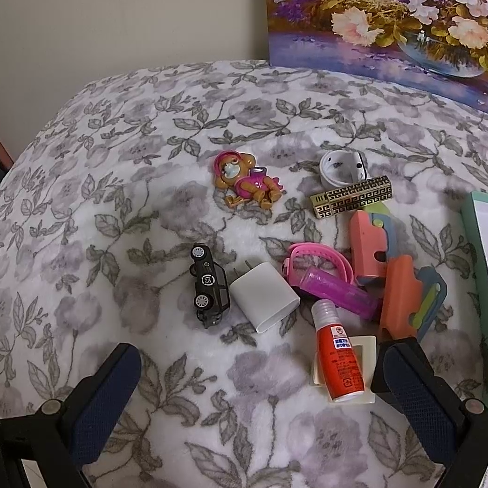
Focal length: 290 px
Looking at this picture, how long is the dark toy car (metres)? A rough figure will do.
0.07 m.
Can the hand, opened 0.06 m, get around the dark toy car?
Yes.
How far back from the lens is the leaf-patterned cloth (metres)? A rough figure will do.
0.19 m.
